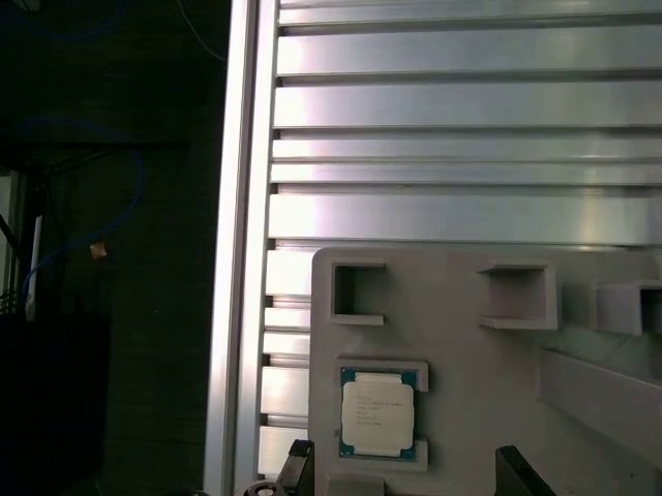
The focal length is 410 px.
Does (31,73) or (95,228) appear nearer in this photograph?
(95,228)

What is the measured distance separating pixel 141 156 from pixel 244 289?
3.402 feet

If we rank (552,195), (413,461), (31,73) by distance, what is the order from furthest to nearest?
(31,73)
(552,195)
(413,461)

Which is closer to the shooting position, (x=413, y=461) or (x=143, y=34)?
(x=413, y=461)

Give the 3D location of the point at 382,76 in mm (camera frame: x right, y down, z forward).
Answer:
(35, -124, 286)

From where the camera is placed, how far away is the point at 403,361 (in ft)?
0.83

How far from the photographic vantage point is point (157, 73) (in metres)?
1.17

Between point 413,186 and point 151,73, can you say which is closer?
point 413,186

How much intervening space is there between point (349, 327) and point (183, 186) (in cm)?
99.2

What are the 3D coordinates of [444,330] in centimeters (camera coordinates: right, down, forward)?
(7.1, 4.9, 26.1)

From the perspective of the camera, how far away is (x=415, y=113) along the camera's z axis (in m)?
0.28

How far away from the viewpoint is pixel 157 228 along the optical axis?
1126 mm

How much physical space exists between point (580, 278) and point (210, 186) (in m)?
1.02

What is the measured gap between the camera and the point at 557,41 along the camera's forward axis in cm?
27.6

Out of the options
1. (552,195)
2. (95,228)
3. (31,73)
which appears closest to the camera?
(552,195)

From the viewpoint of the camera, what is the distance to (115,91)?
1.18 meters

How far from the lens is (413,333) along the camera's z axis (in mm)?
262

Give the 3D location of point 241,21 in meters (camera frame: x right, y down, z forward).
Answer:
(-0.066, -0.169, 0.295)

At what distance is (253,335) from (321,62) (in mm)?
197

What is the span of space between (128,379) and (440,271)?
42.58 inches

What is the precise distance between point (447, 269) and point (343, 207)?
80mm

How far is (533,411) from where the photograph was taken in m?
0.25

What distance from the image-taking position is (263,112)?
290 mm
